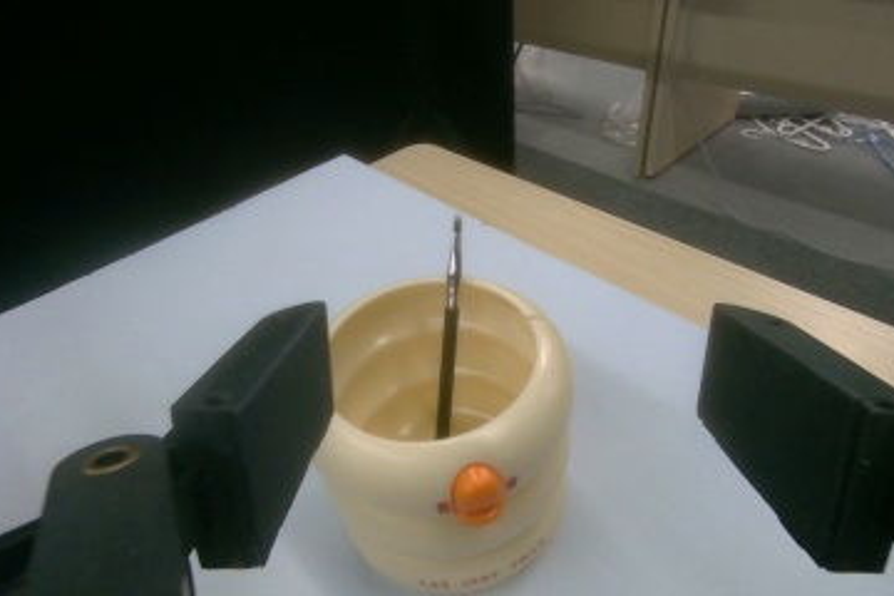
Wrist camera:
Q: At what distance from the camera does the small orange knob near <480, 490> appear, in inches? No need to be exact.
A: 6in
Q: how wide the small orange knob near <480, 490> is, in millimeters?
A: 16mm
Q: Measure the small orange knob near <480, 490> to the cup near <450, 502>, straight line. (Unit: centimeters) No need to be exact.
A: 1cm
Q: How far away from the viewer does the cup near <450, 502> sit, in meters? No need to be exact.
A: 0.17m
